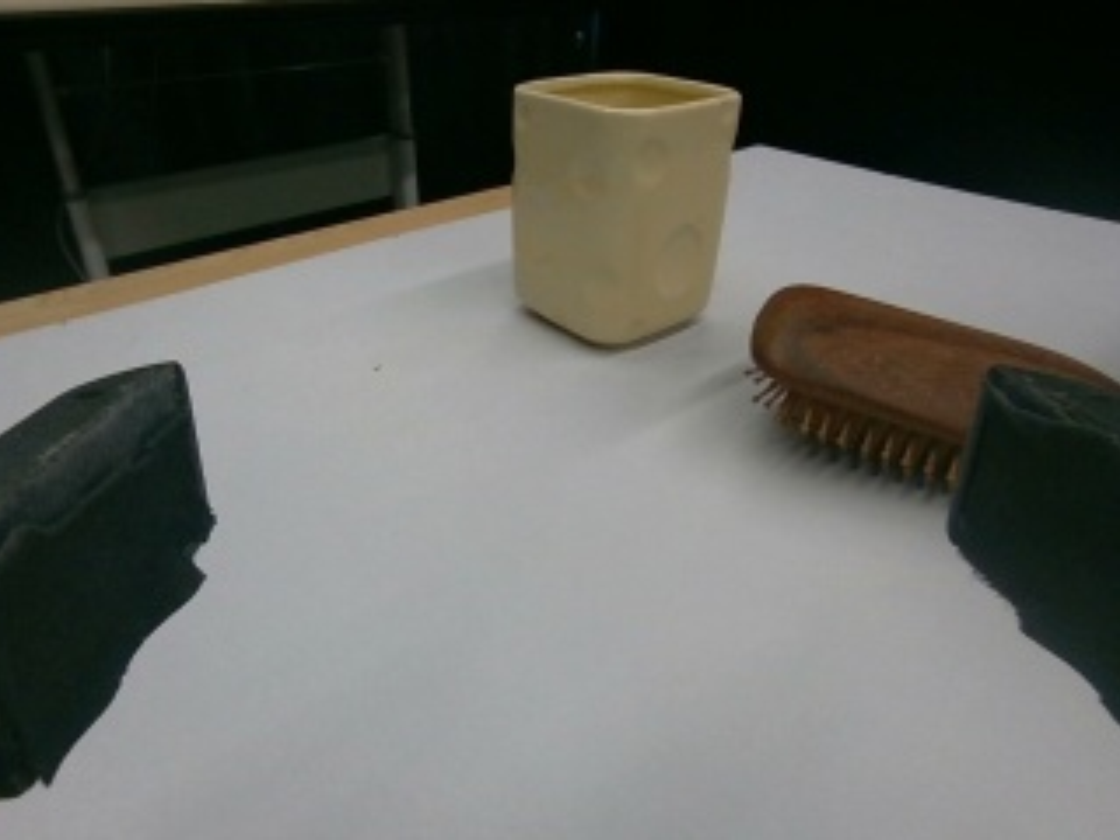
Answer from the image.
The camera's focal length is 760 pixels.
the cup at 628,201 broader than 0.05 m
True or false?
true

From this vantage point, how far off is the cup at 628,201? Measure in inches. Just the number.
12.5

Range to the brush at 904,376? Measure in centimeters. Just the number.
25.8

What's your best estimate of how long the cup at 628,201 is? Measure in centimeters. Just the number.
13.9

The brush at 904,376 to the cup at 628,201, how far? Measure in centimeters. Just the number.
13.1

